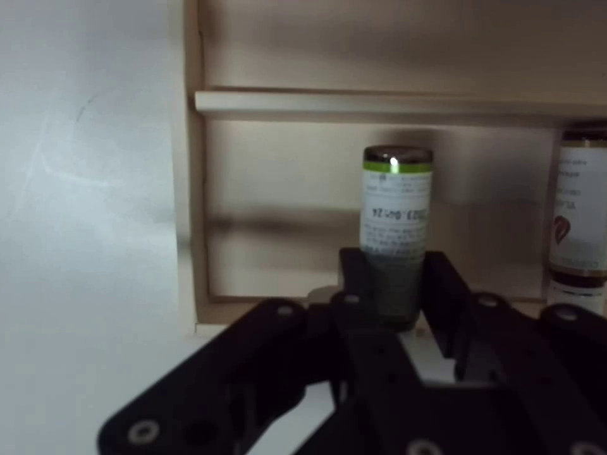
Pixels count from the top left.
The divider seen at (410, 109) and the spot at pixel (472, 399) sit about 122 mm from each other.
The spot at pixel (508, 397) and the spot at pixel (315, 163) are 128 mm apart.
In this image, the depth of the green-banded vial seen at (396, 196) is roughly 153 mm.
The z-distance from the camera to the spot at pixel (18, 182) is 195 mm.
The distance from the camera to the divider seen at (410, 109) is 183 mm.
